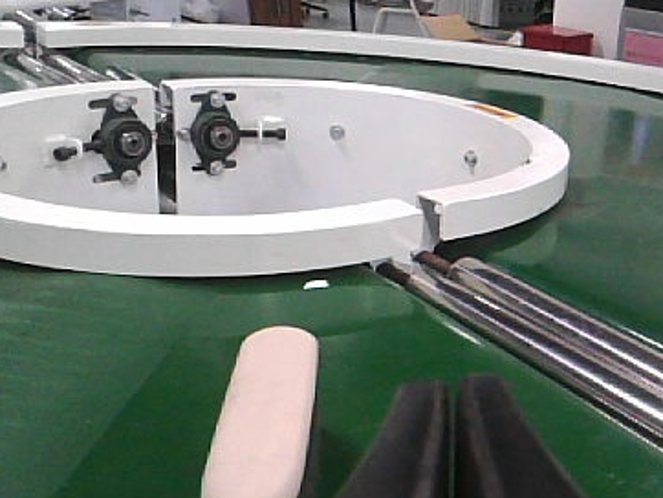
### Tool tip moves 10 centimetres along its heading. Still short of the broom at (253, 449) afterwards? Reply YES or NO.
YES

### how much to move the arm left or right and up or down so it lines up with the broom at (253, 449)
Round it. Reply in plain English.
7 centimetres to the left and 14 centimetres down in the gripper's frame.

